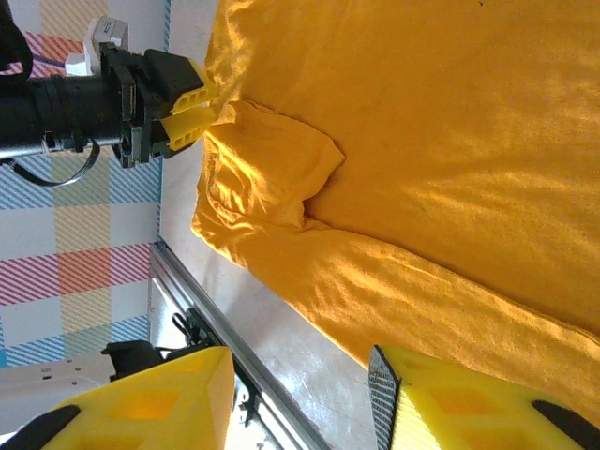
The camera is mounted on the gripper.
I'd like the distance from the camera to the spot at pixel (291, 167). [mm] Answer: around 328mm
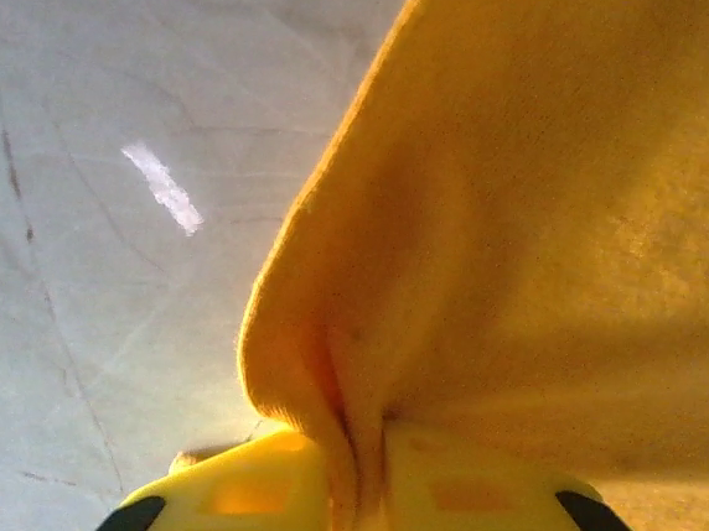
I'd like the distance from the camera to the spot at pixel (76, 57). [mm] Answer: around 63mm
